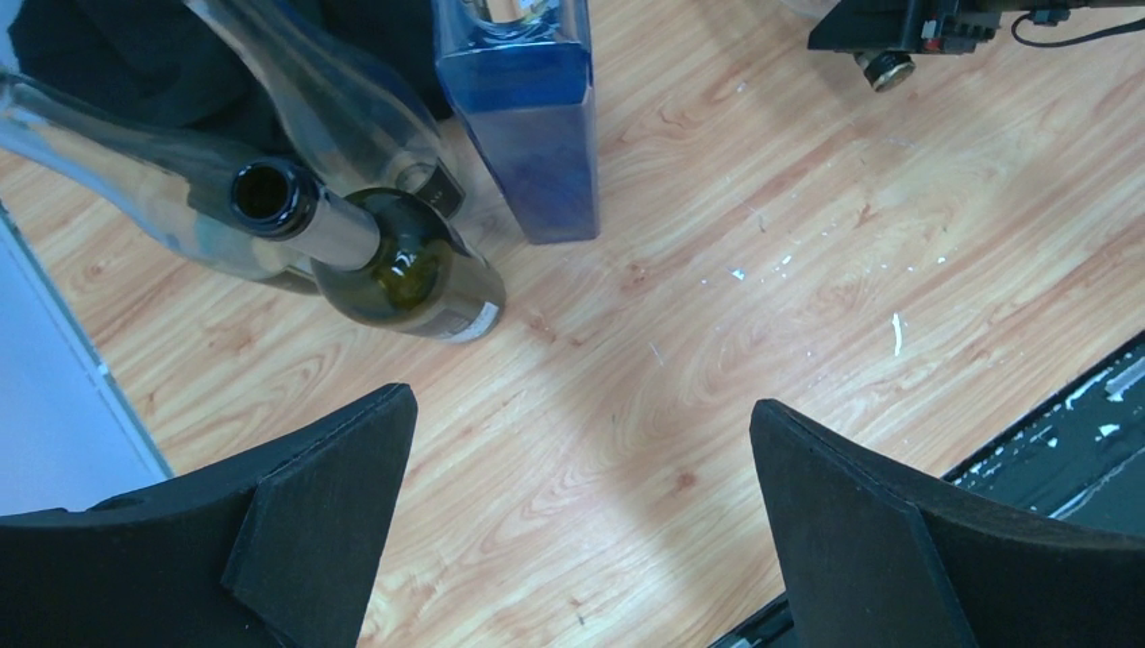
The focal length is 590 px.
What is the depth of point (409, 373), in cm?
48.5
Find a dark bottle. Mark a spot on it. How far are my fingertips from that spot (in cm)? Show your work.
Where the fingertips would meet: at (580, 402), depth ~ 14.9 cm
Dark bottle: at (407, 282), depth ~ 29.1 cm
Forward = object depth - fingertip depth = 29.1 - 14.9 = 14.2 cm
Right of the fingertips ~ -8.7 cm
Down from the fingertips ~ -4.2 cm
Distance = sqrt(forward**2 + right**2 + down**2) = sqrt(14.2**2 + (-8.7)**2 + (-4.2)**2) = 17.2 cm
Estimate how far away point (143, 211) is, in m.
0.30
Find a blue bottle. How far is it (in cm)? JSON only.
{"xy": [515, 46], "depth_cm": 21.3}
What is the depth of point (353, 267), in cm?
26.5
